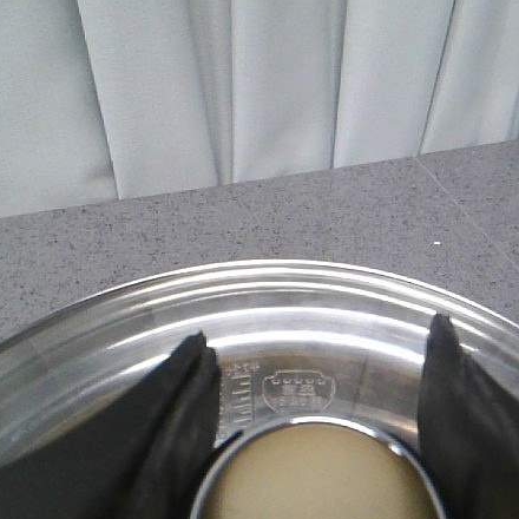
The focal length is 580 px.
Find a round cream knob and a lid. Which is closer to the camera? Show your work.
Round cream knob: pixel (319, 492), depth ≈ 9.3 cm
Lid: pixel (307, 309), depth ≈ 21.2 cm
Depths: 9.3 < 21.2
Answer: round cream knob
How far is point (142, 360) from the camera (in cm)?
18.8
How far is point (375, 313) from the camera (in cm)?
21.1
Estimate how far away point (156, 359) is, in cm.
18.9
